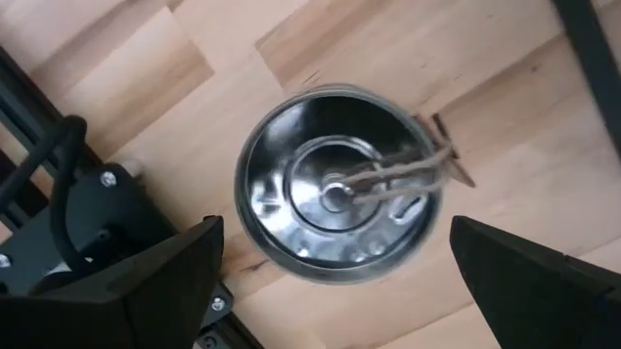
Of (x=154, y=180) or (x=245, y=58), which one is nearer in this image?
(x=245, y=58)

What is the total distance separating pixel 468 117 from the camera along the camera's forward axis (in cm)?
19.1

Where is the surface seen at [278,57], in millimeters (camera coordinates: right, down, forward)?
(-19, -70, 189)

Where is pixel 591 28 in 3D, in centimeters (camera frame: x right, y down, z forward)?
(15.3, -7.9, 17.1)

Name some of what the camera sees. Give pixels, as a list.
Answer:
- silver holder [334,185]

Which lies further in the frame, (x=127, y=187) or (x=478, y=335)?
(x=478, y=335)

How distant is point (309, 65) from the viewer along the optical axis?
7.44 inches

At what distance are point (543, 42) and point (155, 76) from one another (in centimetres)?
22.9

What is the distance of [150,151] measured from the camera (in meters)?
0.211

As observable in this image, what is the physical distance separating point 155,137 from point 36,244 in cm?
10.7

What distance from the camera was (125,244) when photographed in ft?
0.663

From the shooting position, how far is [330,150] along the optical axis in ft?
0.535

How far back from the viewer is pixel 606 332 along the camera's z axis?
57mm

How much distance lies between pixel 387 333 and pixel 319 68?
20.2 cm

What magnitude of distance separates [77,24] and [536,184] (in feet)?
0.989

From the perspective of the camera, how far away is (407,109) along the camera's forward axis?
0.192 m

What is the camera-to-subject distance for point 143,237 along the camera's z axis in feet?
0.675

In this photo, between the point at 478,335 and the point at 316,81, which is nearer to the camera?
the point at 316,81
